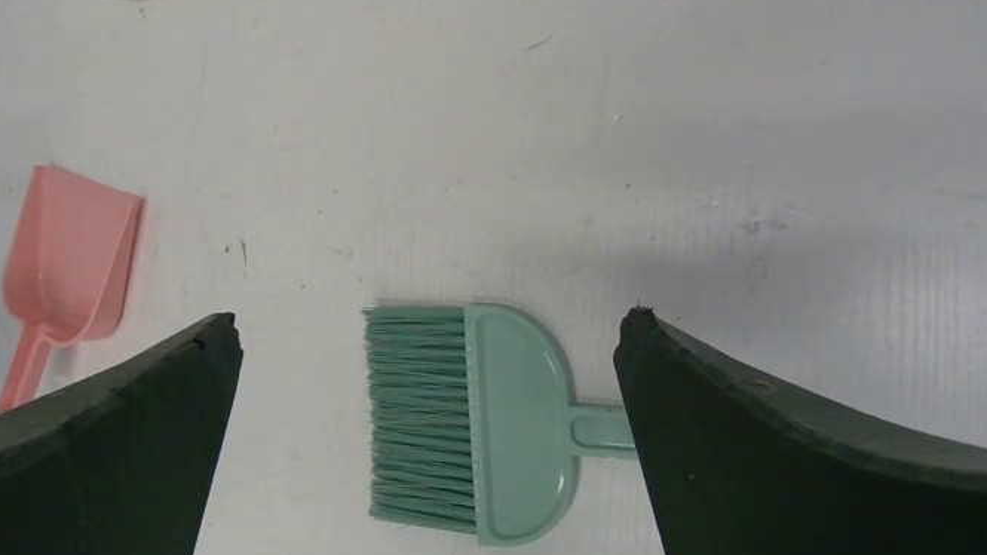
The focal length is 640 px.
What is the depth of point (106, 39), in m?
0.517
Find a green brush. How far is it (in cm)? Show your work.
Pixel: (483, 429)
Edge pixels: (497, 306), (506, 545)
Size in pixels = √((506 − 497)² + (545 − 306)²) = 239 px
Physical size ≈ 12.1 cm
Depth = focal length × physical size / size in pixels = 640 × 12.1 / 239 = 32.4 cm
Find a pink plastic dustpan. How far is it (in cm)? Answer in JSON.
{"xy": [69, 264], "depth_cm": 53.8}
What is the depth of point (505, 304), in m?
0.324
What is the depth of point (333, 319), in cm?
38.3
